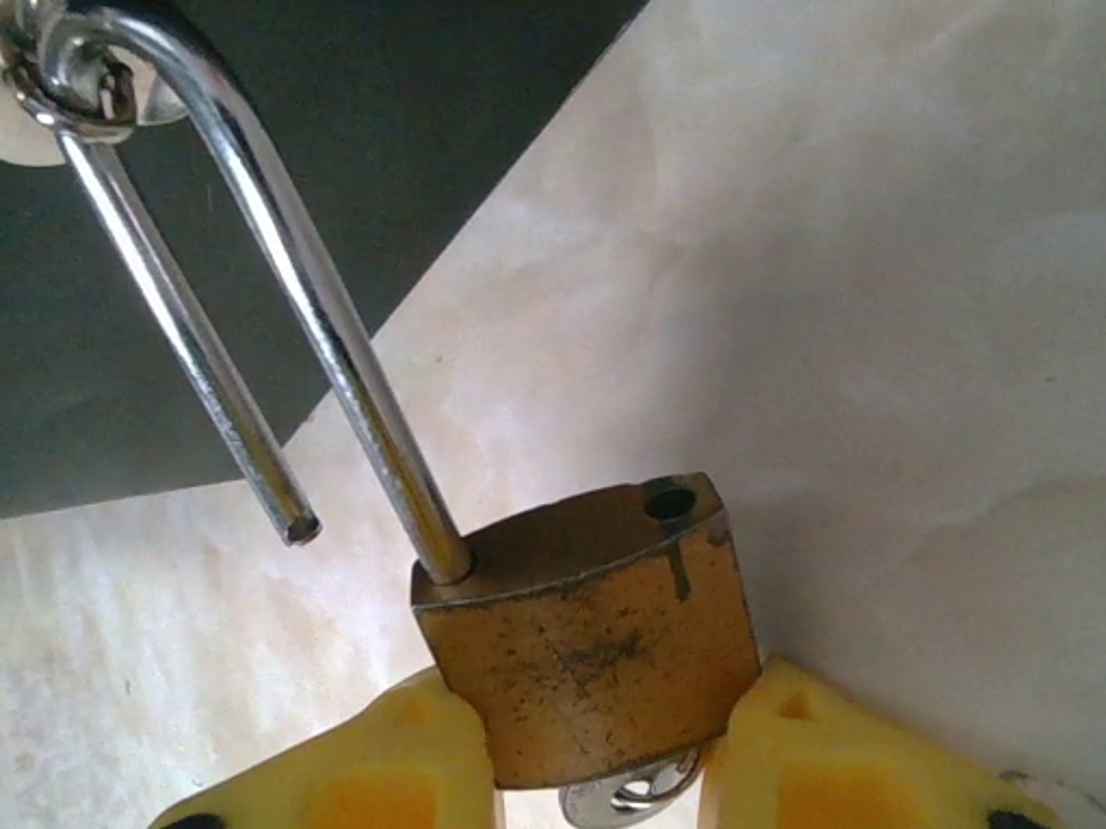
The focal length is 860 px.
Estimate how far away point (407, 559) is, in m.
0.15
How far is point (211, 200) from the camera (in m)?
0.10
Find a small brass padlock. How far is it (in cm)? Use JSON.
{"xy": [591, 635], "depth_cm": 7.9}
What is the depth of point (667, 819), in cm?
7.3
